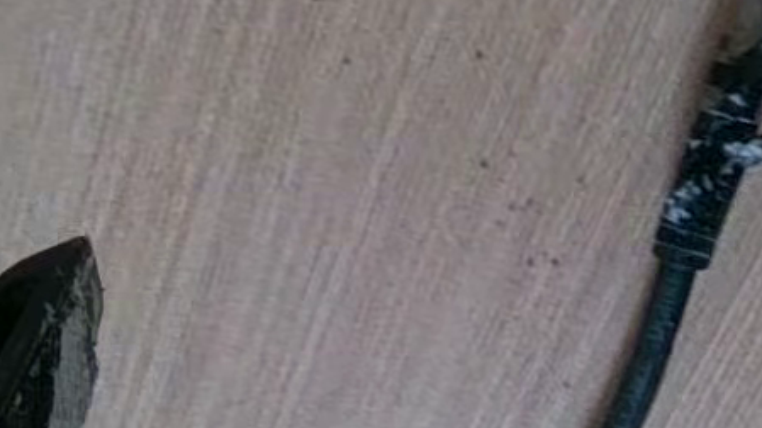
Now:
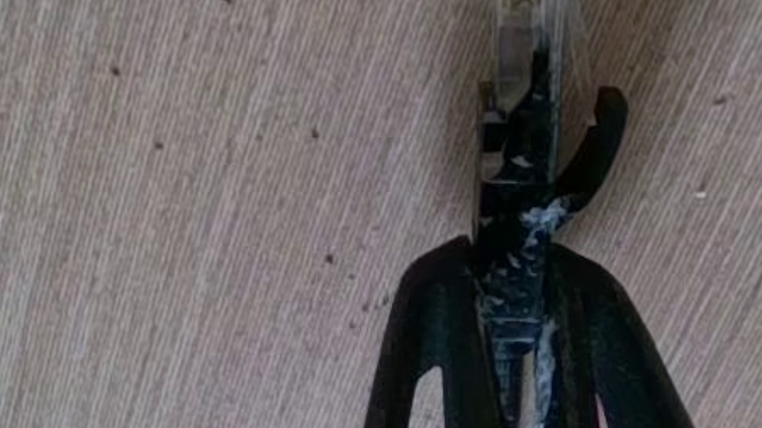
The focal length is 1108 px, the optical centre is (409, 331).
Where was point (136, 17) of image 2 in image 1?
out of view
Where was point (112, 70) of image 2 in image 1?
out of view
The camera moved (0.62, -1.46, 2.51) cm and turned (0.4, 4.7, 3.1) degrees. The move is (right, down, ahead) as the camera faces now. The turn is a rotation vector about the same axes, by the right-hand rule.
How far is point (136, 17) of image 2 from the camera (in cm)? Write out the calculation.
Match in image 1: out of view, so can't triangulate
Depth by eye ≈ 12.8 cm
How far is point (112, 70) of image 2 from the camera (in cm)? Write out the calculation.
Match in image 1: out of view, so can't triangulate
Depth by eye ≈ 13.1 cm
